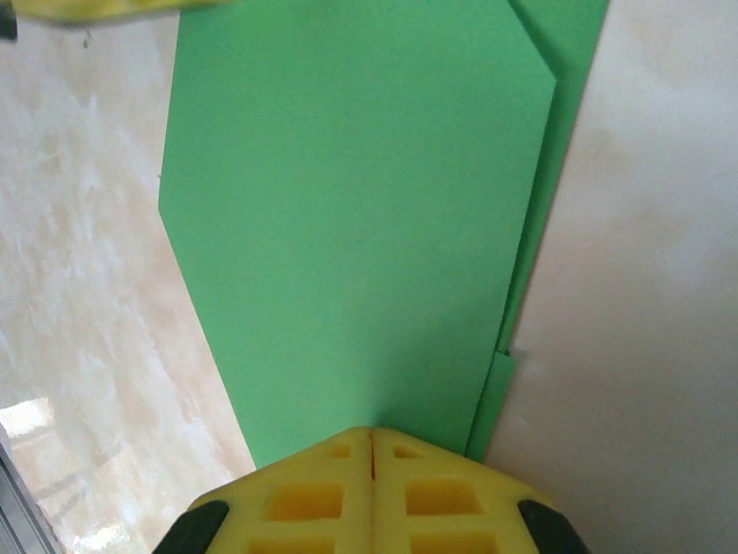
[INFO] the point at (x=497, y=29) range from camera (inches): 3
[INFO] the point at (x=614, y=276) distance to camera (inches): 3
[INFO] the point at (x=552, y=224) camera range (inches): 3
